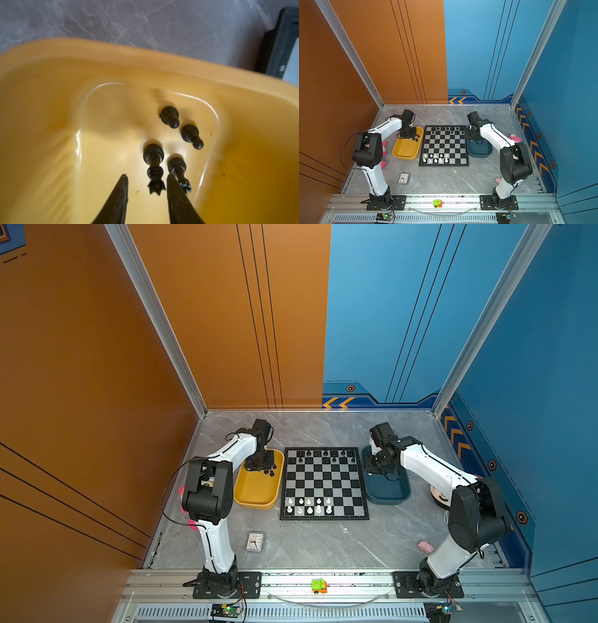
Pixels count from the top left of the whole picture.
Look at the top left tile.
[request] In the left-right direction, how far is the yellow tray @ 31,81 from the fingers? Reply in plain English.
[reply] The off-center distance of the yellow tray @ 31,81 from the gripper centerline is 5.1 cm to the left.
